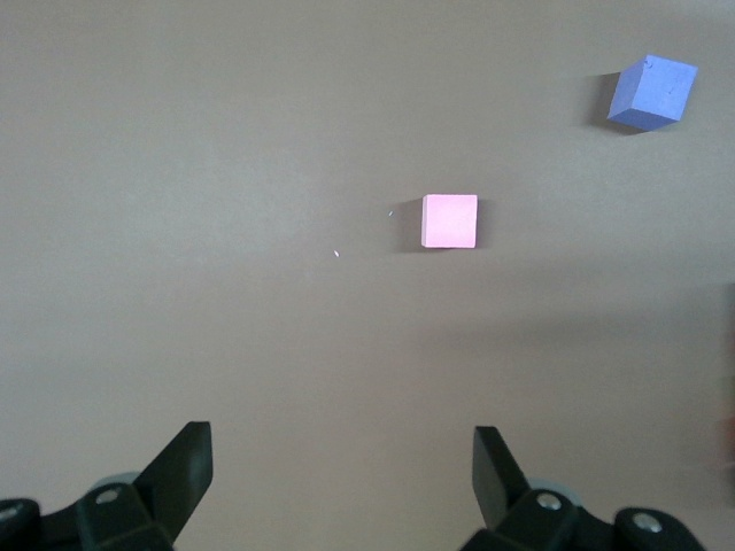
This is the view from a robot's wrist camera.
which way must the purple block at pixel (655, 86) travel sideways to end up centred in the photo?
left

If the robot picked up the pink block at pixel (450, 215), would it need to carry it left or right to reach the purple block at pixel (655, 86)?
right

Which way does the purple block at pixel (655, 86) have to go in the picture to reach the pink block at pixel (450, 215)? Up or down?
down

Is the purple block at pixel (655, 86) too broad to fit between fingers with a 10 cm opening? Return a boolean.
false

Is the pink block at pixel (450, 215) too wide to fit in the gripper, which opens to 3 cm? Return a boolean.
true

